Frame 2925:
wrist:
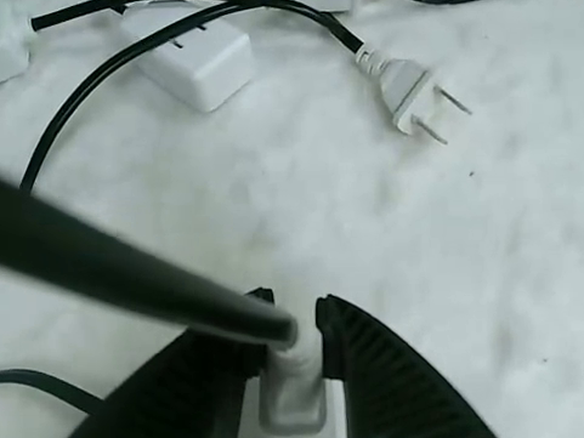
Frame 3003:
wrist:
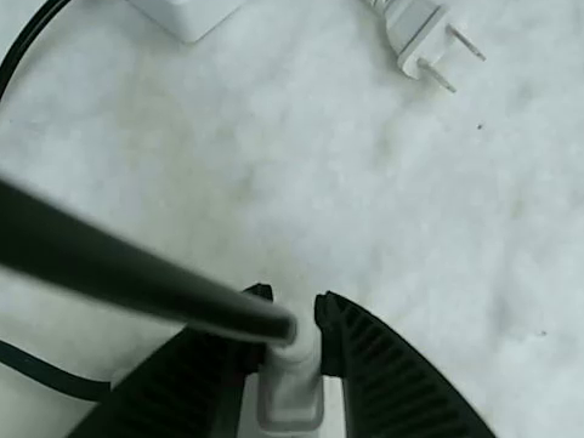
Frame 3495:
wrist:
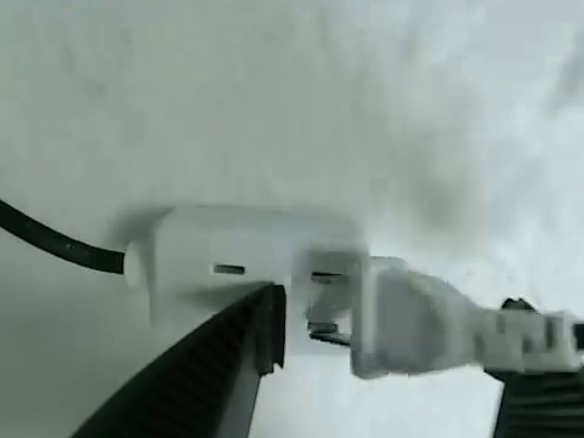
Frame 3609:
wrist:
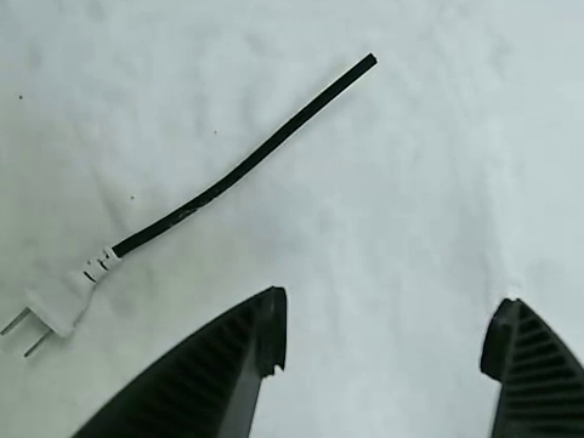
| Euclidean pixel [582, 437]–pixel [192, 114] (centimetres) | 17.9 |
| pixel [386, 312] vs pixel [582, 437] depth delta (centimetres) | 12.8 |
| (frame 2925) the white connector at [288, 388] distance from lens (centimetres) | 11.9 |
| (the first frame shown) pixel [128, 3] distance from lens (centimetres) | 21.9 |
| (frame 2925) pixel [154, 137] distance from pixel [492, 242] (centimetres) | 13.1 |
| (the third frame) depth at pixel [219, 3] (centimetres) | 12.1 |
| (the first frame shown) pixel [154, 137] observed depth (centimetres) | 21.7 |
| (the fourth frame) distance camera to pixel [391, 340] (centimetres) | 21.0 |
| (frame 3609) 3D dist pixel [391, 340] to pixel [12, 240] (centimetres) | 15.9 |
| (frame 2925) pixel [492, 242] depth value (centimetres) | 17.6 |
